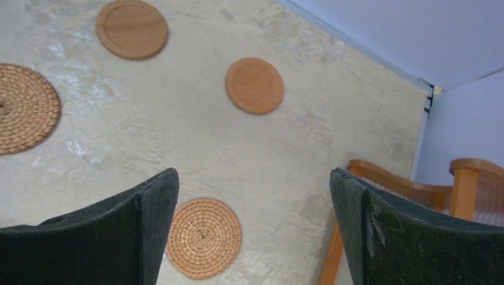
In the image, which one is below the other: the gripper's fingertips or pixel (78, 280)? Pixel (78, 280).
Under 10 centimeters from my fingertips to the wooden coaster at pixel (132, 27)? No.
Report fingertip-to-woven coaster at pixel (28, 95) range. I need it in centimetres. Roughly 31.8 centimeters.
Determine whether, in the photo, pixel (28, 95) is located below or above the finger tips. Above.
